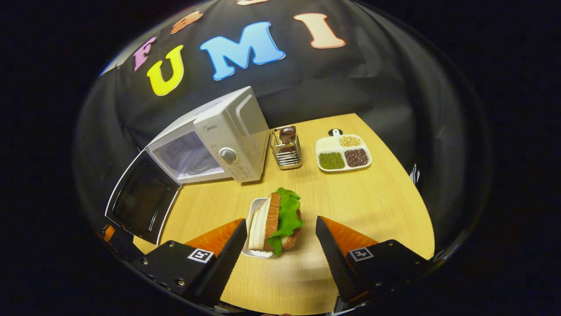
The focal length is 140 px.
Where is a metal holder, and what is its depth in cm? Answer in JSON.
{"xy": [289, 158], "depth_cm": 39.3}
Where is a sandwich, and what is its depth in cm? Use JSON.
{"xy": [275, 225], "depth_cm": 17.4}
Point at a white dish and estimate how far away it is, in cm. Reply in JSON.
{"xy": [256, 253], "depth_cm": 22.4}
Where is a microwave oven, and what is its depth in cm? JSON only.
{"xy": [209, 147], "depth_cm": 31.3}
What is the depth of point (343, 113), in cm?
57.3
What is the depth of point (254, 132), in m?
0.410
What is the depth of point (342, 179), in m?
0.331
